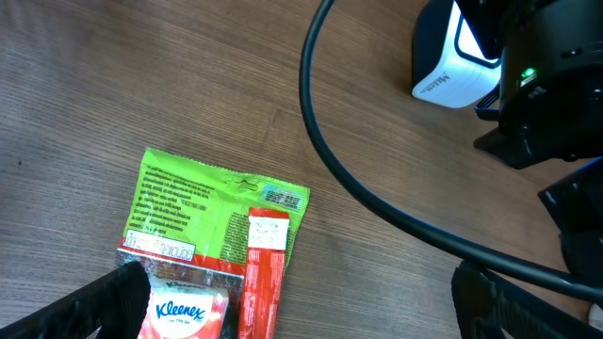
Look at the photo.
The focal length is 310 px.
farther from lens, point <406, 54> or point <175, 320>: point <406, 54>
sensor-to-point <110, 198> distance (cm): 23.3
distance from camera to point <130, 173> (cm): 24.0
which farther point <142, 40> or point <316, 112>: point <316, 112>
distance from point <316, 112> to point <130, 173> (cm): 17.8
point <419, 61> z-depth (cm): 35.3
